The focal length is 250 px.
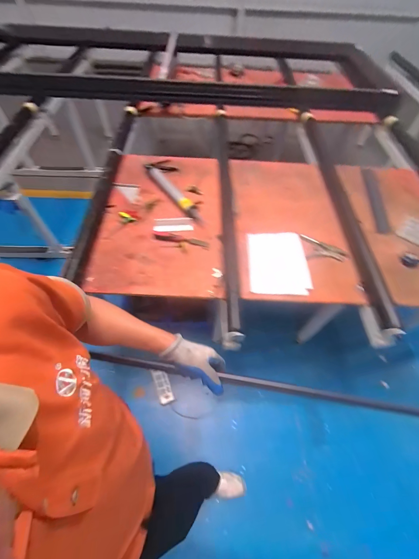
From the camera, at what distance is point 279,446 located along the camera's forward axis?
1.348 meters

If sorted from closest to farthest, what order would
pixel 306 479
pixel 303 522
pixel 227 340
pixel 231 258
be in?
pixel 227 340 → pixel 231 258 → pixel 303 522 → pixel 306 479

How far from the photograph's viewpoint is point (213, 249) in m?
1.056

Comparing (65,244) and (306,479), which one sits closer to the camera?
(306,479)

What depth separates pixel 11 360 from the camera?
0.218 m

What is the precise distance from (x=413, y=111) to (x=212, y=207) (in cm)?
195.5

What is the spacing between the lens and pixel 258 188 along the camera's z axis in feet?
4.277

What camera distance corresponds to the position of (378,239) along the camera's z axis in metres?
1.110

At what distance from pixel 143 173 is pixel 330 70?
1576 mm

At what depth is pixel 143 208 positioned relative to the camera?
1.145 meters

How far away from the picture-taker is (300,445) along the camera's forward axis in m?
1.341

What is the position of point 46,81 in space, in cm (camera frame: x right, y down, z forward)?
(-77.2, -93.3, 118.0)

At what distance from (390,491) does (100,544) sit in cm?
163.1

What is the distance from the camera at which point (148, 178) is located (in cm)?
125.5

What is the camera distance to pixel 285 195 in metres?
1.309

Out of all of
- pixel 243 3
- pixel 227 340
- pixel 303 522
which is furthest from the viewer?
pixel 243 3

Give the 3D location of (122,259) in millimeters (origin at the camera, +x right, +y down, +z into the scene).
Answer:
(-350, -80, 1009)

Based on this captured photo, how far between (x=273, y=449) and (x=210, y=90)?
200.2 cm

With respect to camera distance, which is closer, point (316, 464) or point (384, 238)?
point (384, 238)

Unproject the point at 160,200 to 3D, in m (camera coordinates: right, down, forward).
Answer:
(-0.229, -0.370, 1.174)

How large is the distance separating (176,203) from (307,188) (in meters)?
0.685

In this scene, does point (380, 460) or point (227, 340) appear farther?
point (380, 460)

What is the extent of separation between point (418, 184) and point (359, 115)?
0.631 meters
